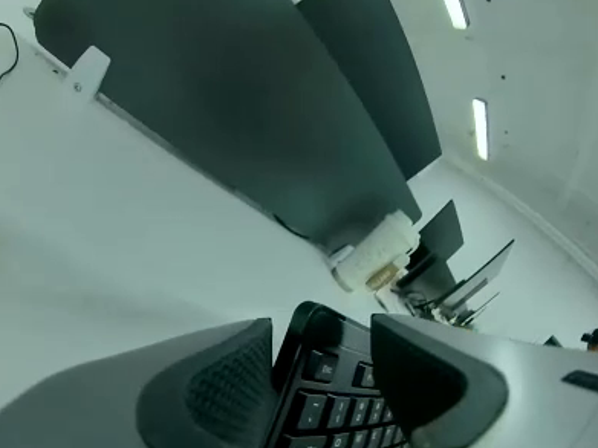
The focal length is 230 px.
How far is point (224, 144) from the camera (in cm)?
31.5
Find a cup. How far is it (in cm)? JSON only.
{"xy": [375, 251], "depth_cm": 45.2}
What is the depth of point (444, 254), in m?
1.246
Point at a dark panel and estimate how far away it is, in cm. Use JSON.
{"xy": [208, 83], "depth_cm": 25.7}
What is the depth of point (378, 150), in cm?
42.0
